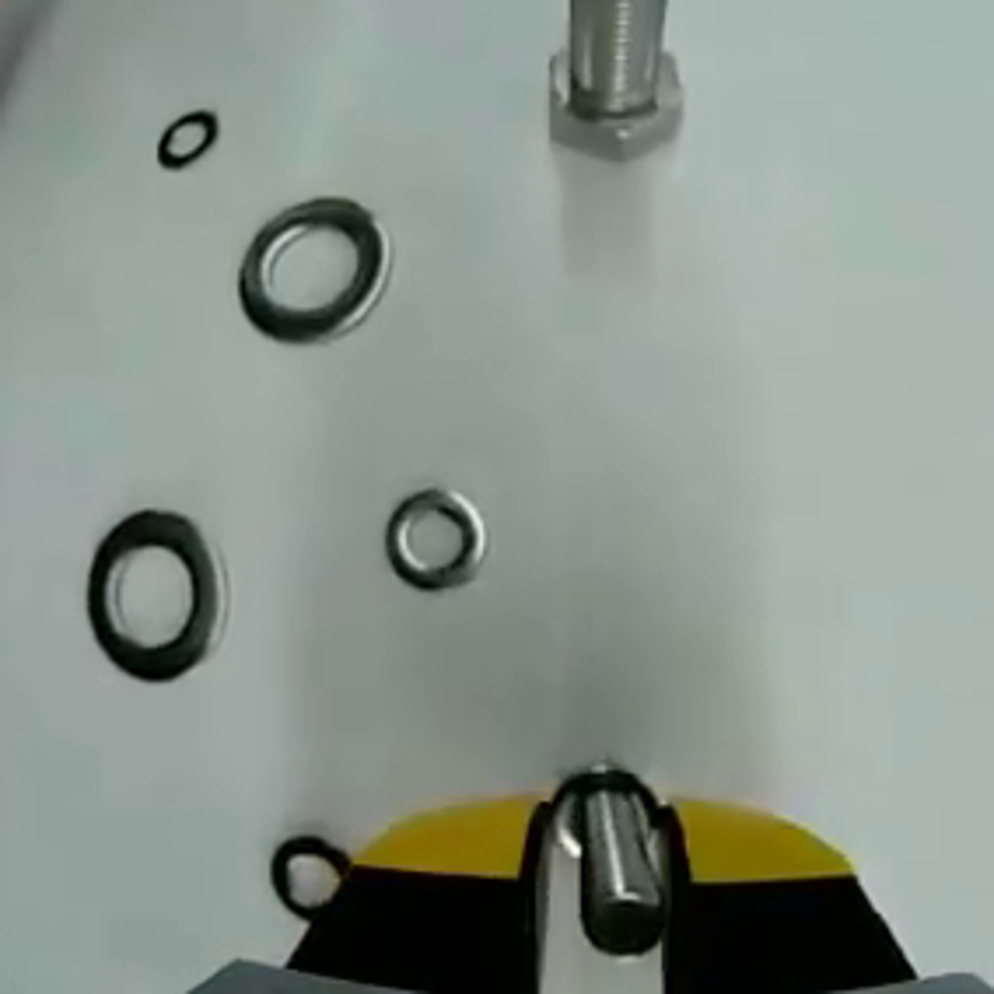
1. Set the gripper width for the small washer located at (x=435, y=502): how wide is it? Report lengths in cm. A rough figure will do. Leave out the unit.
2
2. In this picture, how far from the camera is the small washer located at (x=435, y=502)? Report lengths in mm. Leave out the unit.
142
